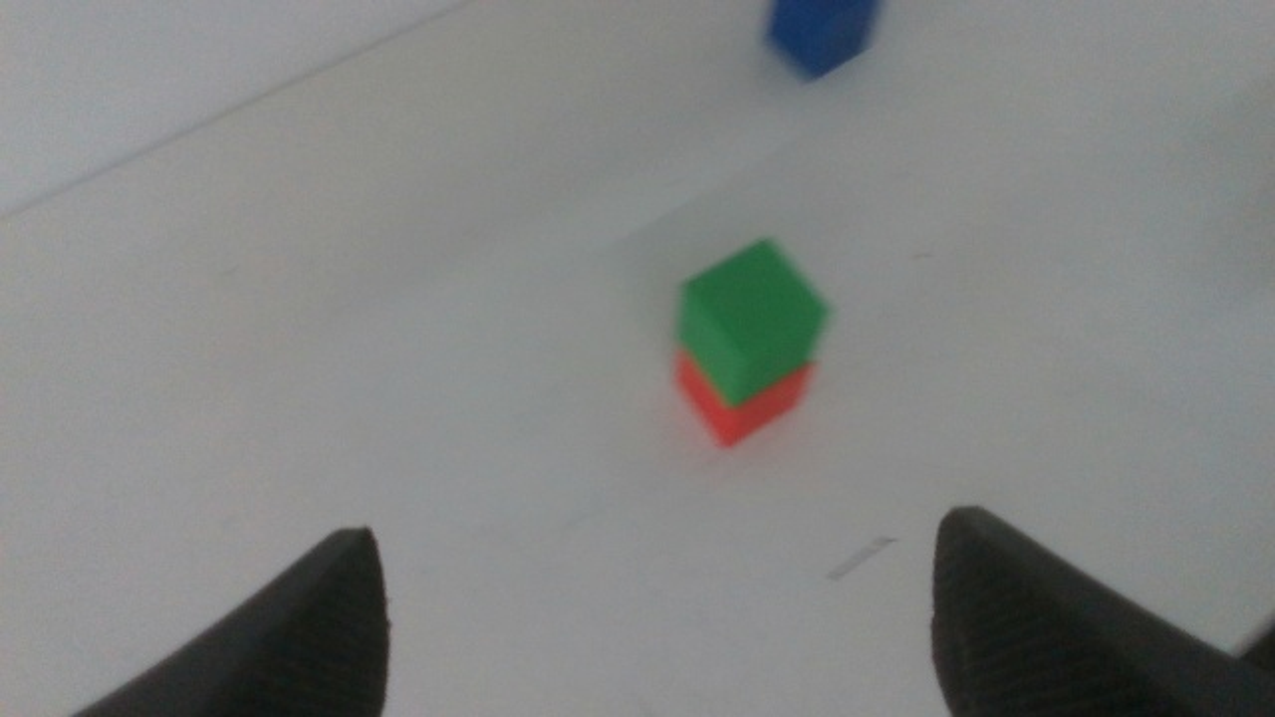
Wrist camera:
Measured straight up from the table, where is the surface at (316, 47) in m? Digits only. 0.028
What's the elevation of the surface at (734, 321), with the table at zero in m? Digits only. 0.101
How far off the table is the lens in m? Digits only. 0.449
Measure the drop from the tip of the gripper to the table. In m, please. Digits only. 0.330
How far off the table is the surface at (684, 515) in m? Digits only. 0.000
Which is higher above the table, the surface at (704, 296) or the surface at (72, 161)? surface at (704, 296)
